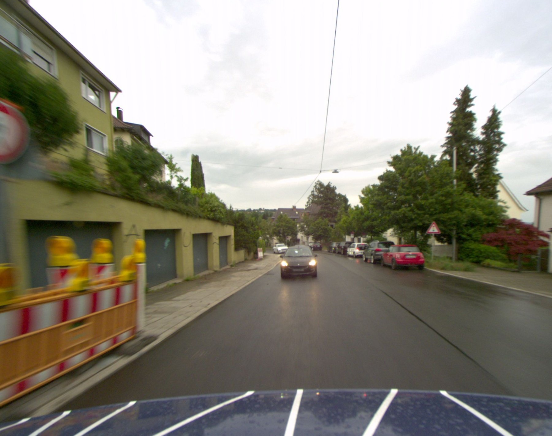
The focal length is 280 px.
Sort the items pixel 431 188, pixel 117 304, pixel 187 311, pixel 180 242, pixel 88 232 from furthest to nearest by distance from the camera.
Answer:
pixel 431 188
pixel 180 242
pixel 88 232
pixel 187 311
pixel 117 304

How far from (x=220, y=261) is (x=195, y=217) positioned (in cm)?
456

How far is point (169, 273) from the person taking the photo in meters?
11.6

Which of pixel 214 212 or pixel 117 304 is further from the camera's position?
pixel 214 212

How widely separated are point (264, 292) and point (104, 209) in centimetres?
525

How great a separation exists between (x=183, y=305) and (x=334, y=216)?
5698 cm

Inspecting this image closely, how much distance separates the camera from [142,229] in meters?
9.45

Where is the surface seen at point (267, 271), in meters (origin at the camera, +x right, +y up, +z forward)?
(-0.49, -3.40, 17.50)

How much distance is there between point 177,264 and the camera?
481 inches

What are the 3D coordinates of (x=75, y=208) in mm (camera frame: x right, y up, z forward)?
(-4572, 173, 6947)

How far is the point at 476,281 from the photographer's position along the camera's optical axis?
34.8 feet

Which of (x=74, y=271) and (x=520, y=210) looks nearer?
(x=74, y=271)

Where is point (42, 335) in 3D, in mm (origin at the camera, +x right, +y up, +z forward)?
(-2371, -1213, 2951)

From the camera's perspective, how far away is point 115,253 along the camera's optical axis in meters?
8.41

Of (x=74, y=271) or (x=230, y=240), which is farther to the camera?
(x=230, y=240)

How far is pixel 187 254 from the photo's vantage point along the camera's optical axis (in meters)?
12.7

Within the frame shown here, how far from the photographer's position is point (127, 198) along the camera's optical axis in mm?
8803

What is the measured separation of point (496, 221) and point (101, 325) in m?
22.8

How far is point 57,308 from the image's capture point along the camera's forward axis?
124 inches

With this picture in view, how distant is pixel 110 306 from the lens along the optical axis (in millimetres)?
3871

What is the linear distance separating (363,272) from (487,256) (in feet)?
30.7

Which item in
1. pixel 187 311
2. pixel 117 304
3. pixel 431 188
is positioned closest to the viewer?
pixel 117 304

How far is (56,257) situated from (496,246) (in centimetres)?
2444
